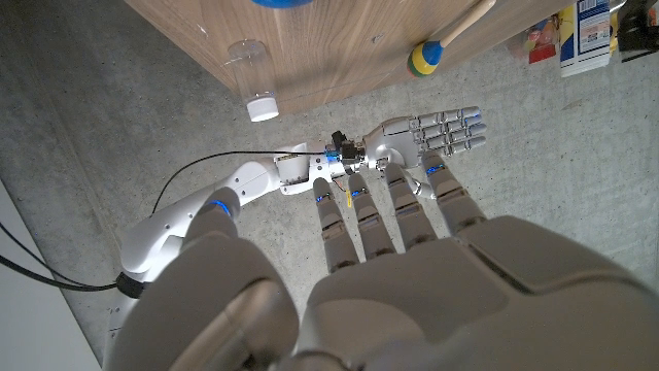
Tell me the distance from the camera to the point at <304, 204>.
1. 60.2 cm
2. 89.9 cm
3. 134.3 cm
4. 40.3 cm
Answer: 2
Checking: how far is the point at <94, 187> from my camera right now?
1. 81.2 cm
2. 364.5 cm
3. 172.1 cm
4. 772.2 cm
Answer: 1
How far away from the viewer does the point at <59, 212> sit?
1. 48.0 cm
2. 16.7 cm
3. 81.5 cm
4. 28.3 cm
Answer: 3
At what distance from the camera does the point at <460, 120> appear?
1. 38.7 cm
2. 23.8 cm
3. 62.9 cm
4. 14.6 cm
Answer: 1
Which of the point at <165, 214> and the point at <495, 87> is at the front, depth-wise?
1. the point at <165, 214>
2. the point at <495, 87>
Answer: 1
